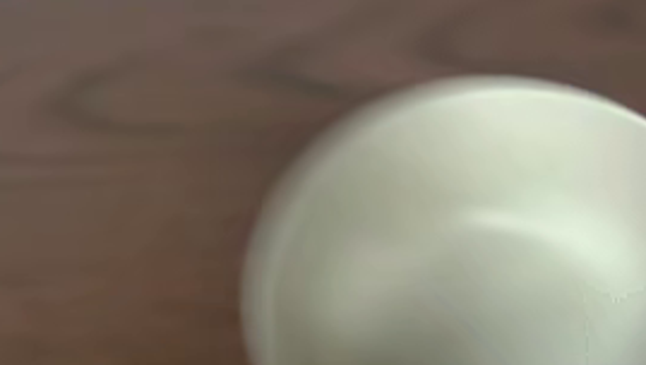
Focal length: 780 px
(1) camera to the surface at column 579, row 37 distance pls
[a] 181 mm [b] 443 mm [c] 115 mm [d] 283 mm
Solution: b
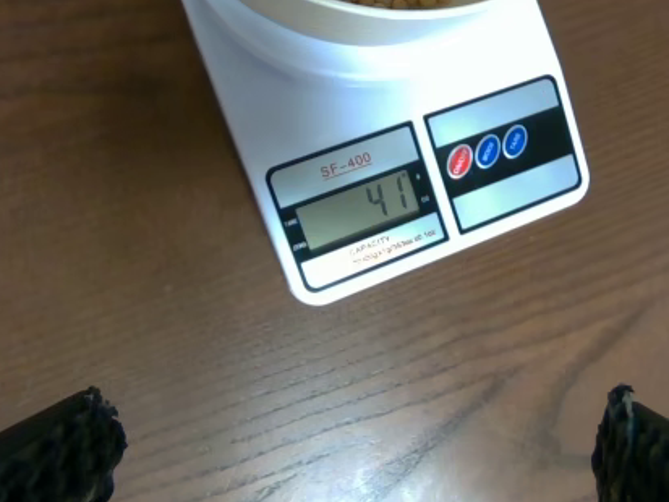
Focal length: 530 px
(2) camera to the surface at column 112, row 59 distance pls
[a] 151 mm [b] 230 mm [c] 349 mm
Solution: b
